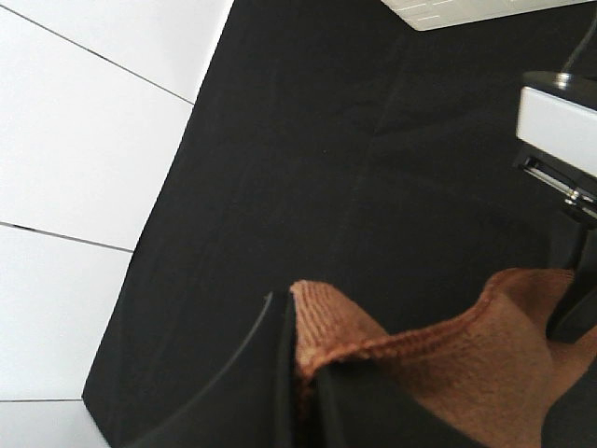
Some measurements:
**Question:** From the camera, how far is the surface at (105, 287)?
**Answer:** 101 cm.

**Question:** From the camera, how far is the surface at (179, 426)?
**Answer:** 6 cm.

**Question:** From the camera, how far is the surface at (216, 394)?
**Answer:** 7 cm.

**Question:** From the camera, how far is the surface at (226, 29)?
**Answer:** 113 cm.

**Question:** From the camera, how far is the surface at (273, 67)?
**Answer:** 96 cm.

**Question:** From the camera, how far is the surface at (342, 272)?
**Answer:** 72 cm.

